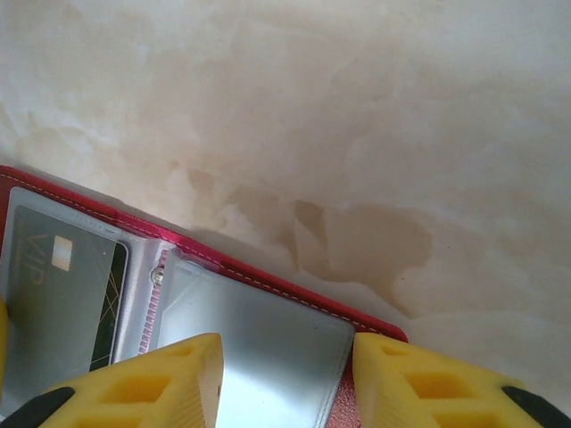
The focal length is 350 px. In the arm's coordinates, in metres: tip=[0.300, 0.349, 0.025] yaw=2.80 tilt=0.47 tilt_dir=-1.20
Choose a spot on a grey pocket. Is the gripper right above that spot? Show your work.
Grey pocket: at (260, 349)
Where the gripper would land: (297, 336)
Offset right in the image ~ -0.012 m
Offset up in the image ~ -0.006 m
Image right, in the arm's axes = (cos(yaw), sin(yaw)) = (cos(2.80), sin(2.80)) = (-0.942, 0.335)
Image up, in the arm's axes = (-sin(yaw), cos(yaw)) = (-0.335, -0.942)
Move = offset right * image right + offset up * image up = -0.012 * (-0.942, 0.335) + (-0.006) * (-0.335, -0.942) = (0.013, 0.002) m
Goal = tip + move = (0.300, 0.349) + (0.013, 0.002) = (0.313, 0.351) m
Distance to move = sqrt(0.013**2 + 0.002**2) = 0.013 m
Lined up (within 0.02 m)? 0.013 < 0.02, so yes
